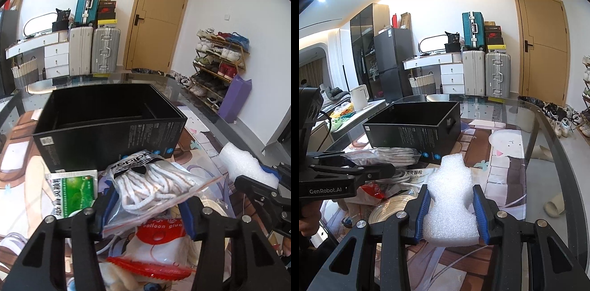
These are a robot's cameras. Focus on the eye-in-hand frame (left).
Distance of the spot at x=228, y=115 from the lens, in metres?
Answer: 1.268 m
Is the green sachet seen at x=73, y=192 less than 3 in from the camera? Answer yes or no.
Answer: no
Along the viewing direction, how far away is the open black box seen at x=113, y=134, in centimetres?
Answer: 13.9 cm
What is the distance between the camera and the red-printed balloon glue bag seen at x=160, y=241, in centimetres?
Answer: 8.8 cm
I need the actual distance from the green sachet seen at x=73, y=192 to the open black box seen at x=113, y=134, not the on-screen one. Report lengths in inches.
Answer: 3.1 in
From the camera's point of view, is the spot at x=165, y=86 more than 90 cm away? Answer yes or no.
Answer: no
